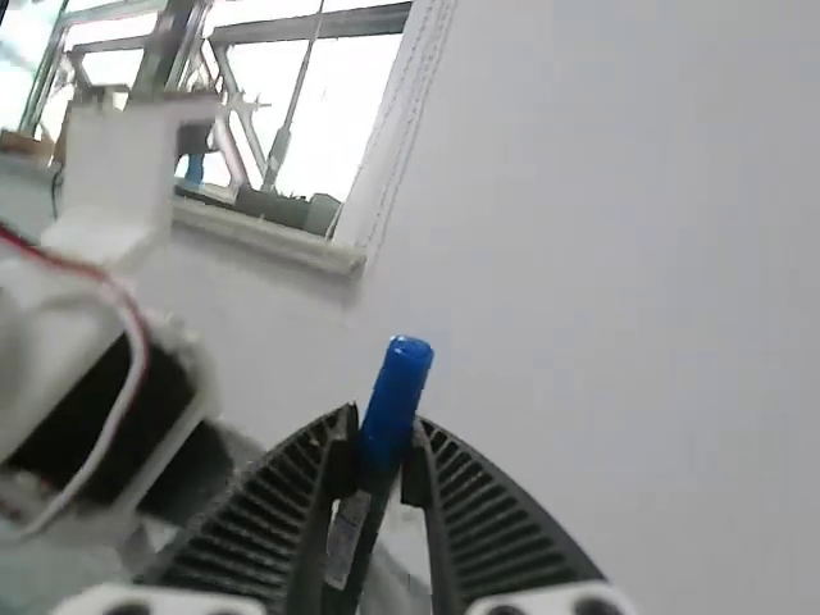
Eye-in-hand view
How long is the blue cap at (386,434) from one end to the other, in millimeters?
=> 28 mm.
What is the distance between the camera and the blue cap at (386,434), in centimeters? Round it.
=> 12 cm.
